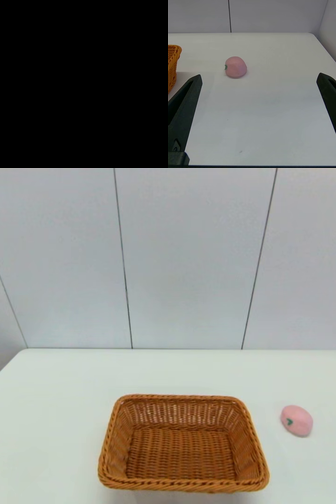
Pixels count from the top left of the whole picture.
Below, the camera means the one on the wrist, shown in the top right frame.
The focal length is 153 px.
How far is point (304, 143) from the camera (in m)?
0.286
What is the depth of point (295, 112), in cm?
34.0
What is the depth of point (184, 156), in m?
0.062
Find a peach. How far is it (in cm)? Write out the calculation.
Location: (235, 66)
Endpoints: (236, 56), (236, 78)
Apparent span = 78 - 56 = 22 px
Real span ≈ 6.4 cm
Depth = focal length * real span / apparent span = 153 * 6.4 / 22 = 44.5 cm
